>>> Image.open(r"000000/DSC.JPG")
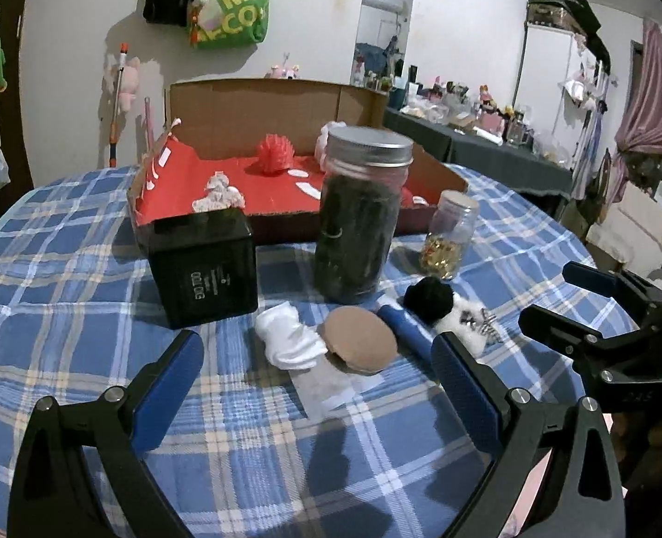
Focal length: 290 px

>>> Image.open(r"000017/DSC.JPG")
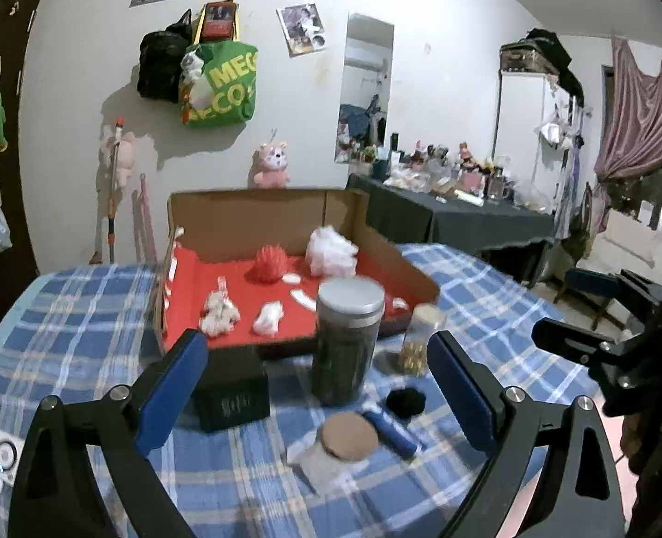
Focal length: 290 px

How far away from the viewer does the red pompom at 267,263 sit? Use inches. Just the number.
17
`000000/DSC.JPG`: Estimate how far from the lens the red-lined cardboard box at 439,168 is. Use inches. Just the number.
13
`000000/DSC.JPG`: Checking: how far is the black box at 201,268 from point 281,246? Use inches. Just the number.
4
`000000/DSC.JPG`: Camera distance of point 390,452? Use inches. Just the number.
5
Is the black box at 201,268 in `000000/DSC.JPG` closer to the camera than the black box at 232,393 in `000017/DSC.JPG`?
Yes.
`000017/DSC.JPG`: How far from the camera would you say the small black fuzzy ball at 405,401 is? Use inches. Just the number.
10
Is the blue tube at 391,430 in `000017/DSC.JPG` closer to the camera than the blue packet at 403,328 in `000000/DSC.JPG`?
No.
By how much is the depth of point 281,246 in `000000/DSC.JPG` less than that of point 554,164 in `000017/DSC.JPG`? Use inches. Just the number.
50
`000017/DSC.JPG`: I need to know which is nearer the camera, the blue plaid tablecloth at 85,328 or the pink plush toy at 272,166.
blue plaid tablecloth
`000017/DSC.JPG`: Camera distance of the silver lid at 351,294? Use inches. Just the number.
9
